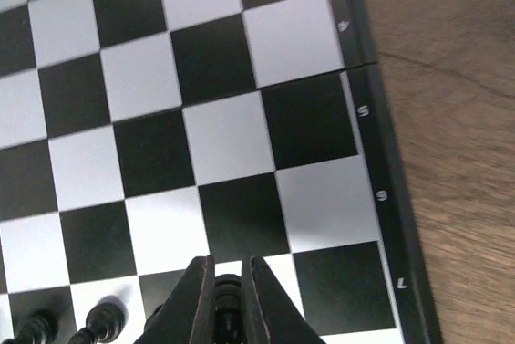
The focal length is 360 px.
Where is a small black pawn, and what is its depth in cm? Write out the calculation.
Position in the image: (107, 317)
Edges: (86, 321), (107, 342)
Apparent span = √((107 - 86)² + (342 - 321)²) = 30 px
True span ≈ 1.2 cm
Depth = focal length × true span / apparent span = 360 × 1.2 / 30 = 14.4 cm
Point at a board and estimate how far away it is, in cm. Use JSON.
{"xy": [149, 116], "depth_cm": 14.8}
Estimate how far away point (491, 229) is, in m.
0.14
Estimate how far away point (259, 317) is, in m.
0.06
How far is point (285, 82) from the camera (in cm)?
13.8
